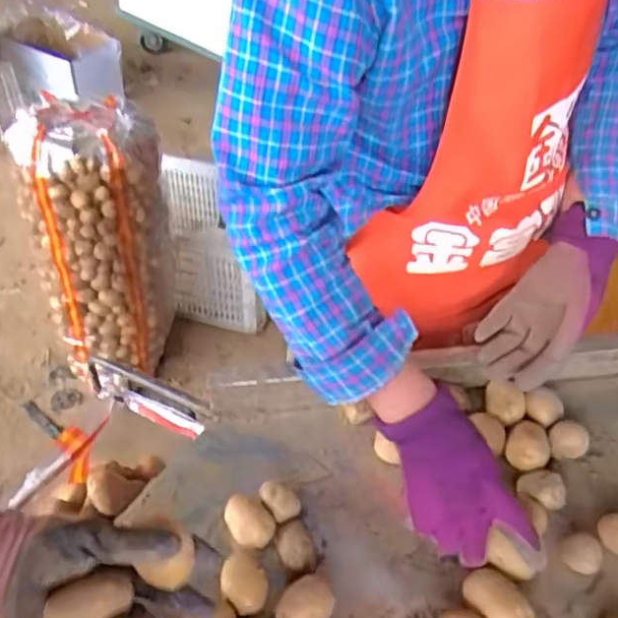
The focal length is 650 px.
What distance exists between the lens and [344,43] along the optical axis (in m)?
0.462

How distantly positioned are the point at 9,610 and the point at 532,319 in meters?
0.533

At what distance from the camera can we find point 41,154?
4.086 feet

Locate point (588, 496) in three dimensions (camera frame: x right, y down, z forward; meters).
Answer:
(0.281, 0.188, 0.652)

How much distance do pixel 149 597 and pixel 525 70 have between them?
516mm

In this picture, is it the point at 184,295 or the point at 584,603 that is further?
the point at 184,295

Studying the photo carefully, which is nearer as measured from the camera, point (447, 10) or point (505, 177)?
point (447, 10)

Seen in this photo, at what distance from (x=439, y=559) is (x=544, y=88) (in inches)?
16.62

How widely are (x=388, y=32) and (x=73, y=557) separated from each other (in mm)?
436

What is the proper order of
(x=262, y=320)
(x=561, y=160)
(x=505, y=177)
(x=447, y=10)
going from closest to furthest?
1. (x=447, y=10)
2. (x=505, y=177)
3. (x=561, y=160)
4. (x=262, y=320)

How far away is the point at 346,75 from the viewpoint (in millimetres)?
480

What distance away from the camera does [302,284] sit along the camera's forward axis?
0.532 meters

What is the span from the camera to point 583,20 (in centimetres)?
49.8

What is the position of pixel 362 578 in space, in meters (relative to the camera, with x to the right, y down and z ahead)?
(0.049, 0.245, 0.589)

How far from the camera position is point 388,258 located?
670 millimetres

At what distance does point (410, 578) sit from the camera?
1.911 feet

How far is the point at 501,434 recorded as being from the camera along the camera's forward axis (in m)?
0.667

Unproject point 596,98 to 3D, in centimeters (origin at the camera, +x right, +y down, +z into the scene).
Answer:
(29.6, -21.6, 67.3)

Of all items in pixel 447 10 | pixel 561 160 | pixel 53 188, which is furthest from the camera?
pixel 53 188

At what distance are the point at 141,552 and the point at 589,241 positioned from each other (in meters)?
0.502

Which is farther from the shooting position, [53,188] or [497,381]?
[53,188]

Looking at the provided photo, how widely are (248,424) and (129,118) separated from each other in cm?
85.0

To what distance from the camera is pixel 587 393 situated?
2.404 ft
